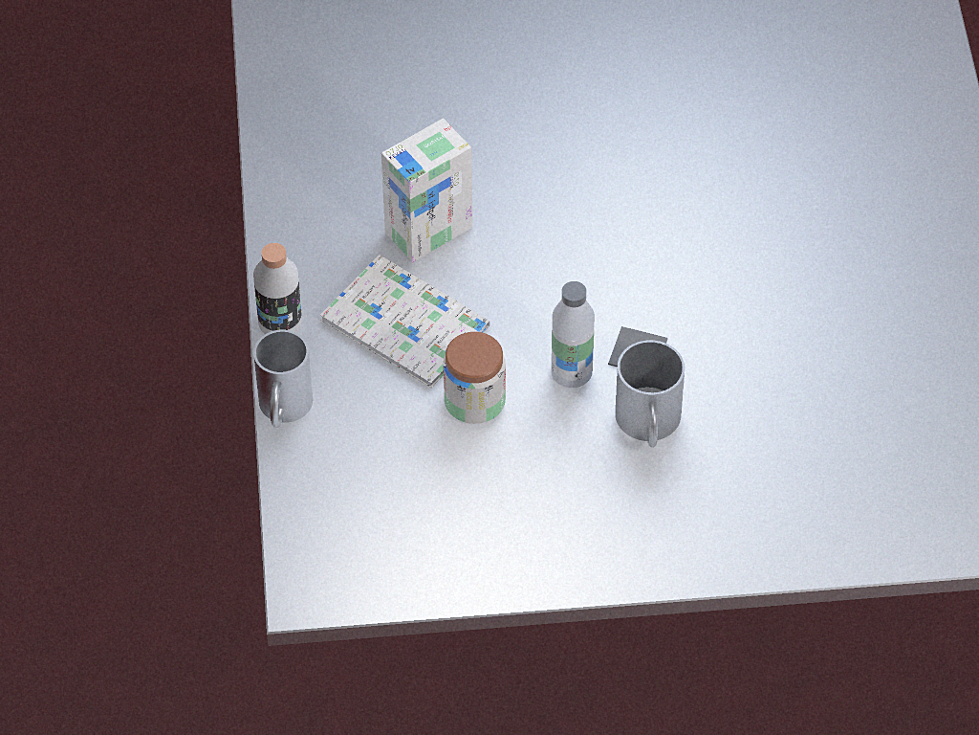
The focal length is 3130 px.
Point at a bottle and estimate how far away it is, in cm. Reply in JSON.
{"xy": [277, 291], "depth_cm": 382.9}
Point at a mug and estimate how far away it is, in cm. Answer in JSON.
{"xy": [283, 376], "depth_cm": 375.4}
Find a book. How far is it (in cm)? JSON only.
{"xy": [402, 319], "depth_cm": 391.0}
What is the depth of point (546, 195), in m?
4.042
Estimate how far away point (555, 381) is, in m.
3.866
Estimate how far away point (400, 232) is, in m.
3.960
